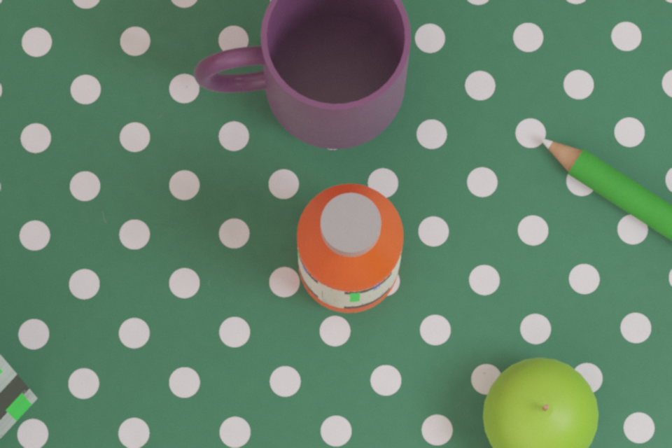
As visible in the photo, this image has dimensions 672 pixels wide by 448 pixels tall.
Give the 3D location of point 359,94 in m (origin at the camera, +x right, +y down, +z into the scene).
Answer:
(0.013, -0.070, 1.452)

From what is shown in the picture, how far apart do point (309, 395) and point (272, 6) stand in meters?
0.211

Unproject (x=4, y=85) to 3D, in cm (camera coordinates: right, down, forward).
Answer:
(-18.0, -7.6, 145.6)

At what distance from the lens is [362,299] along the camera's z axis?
4.581ft

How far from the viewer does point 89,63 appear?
145.9 cm

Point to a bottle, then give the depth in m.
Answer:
(349, 247), 1.322 m

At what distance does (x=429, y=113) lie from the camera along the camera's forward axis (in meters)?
1.454

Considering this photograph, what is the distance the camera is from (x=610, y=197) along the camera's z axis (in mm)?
1434

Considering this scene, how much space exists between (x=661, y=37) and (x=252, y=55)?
0.779 feet

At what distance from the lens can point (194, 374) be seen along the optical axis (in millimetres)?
1427

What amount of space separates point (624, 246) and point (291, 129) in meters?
0.190

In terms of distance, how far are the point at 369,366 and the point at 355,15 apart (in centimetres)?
19.1

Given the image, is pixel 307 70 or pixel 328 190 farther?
pixel 307 70

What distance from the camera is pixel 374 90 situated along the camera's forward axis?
145.2 centimetres

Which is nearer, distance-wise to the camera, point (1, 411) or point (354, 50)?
point (1, 411)

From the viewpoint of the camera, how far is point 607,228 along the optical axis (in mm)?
1443

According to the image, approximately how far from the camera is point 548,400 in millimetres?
1370
